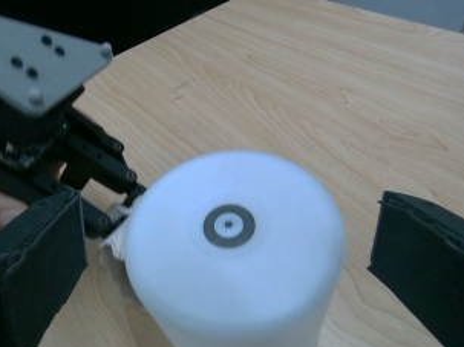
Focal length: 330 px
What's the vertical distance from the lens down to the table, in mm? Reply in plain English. The camera is at 224 millimetres.
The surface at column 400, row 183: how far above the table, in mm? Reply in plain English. It's 0 millimetres up.
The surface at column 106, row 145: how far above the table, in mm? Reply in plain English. Its height is 88 millimetres.
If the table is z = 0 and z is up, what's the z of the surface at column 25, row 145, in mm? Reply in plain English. Its height is 120 millimetres.
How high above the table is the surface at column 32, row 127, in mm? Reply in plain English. It's 124 millimetres up.
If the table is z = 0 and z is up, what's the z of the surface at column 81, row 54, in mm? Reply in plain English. Its height is 154 millimetres.
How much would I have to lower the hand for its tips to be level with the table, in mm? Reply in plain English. The tips are 134 millimetres up.
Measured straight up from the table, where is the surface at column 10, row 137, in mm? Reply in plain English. It's 128 millimetres up.
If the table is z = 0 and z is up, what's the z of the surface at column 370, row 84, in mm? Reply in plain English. It's 0 millimetres up.
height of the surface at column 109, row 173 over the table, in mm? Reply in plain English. It's 79 millimetres up.
